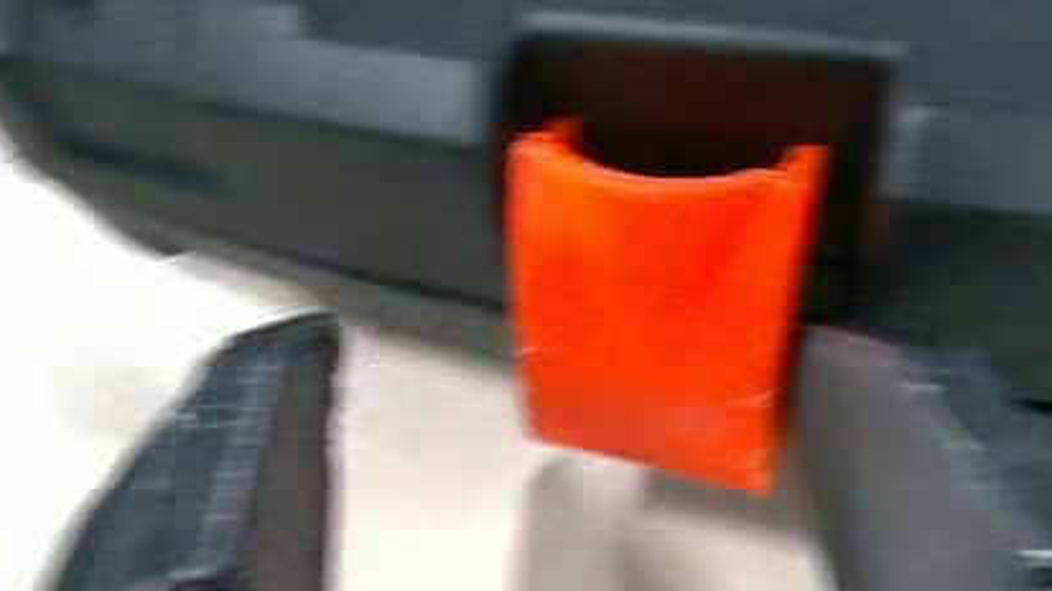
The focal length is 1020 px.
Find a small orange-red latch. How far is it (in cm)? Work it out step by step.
Position in the image: (658, 286)
Edge pixels: (511, 272), (797, 321)
Size in the image = √((797 - 511)² + (321 - 272)²) = 290 px
Physical size ≈ 2.8 cm
Distance = focal length × physical size / size in the image = 1020 × 2.8 / 290 = 9.8 cm
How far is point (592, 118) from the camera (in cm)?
9.8
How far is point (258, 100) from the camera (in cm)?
10.9
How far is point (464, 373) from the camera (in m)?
0.15
